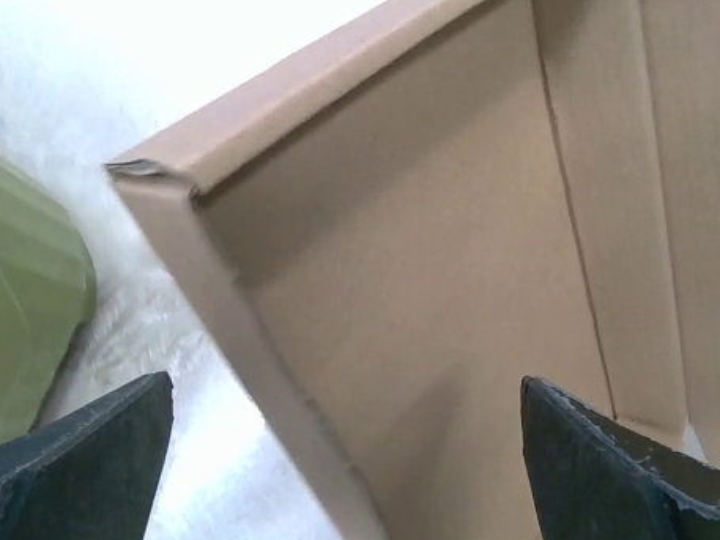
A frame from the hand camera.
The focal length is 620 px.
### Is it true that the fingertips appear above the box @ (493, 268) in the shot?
no

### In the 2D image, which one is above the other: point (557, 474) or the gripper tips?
the gripper tips

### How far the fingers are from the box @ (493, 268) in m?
0.067 m

